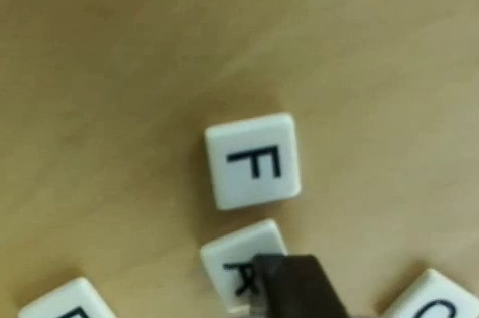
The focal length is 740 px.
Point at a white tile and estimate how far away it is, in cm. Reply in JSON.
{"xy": [253, 154], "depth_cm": 15.5}
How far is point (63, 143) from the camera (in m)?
0.155
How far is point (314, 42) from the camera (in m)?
0.149
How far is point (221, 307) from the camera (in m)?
0.178
